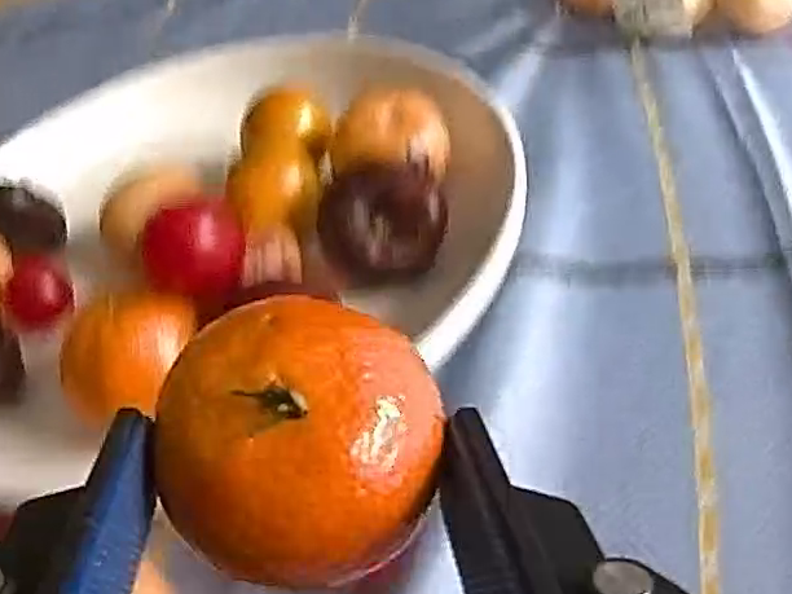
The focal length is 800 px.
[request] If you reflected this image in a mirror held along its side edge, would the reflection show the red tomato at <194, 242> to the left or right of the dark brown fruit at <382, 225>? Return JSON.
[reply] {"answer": "right"}
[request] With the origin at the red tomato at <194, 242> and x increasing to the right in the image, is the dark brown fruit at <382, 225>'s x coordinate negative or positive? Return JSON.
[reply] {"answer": "positive"}
